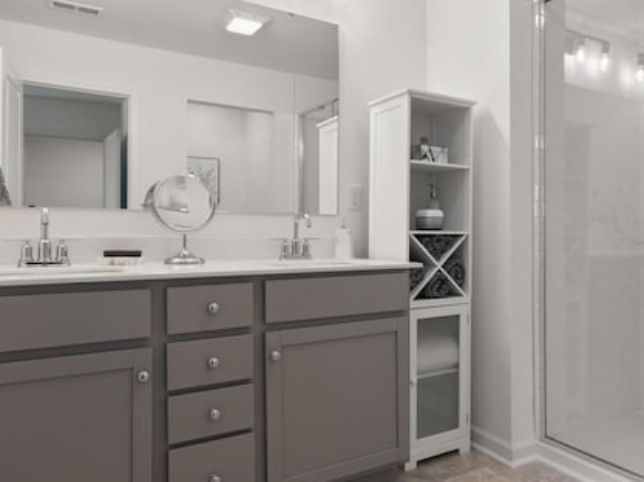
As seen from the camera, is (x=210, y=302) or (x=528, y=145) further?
(x=528, y=145)

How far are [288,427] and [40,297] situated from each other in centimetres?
86

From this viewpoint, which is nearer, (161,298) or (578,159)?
(161,298)

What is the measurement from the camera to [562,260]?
2435mm

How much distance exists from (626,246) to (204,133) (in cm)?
188

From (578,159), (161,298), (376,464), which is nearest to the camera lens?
(161,298)

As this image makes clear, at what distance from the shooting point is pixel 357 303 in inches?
79.5

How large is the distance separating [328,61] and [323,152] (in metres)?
0.44

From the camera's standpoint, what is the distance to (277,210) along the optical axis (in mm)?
2477

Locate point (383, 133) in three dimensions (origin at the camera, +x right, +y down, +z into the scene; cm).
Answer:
(30, -50, 255)

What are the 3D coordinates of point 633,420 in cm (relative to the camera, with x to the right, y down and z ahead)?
(143, 83, 235)

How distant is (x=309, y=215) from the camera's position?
2549mm

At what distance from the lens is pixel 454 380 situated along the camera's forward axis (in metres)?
2.46

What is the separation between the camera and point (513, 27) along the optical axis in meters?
2.41

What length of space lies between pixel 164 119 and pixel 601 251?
196 cm

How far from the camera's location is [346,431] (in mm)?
1980

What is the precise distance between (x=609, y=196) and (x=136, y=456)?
211 cm

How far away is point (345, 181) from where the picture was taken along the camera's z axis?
8.69 feet

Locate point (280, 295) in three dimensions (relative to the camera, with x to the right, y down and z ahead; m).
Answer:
(-0.14, 0.19, 1.86)

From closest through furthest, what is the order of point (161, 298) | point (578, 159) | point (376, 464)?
1. point (161, 298)
2. point (376, 464)
3. point (578, 159)

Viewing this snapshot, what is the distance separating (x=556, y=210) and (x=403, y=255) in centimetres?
77

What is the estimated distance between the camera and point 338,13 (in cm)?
267

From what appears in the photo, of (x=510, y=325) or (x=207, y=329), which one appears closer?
(x=207, y=329)
